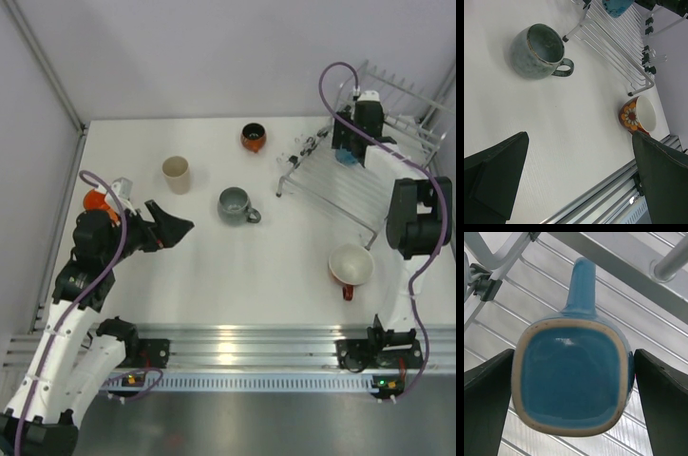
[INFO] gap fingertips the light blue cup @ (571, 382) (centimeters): 5.0
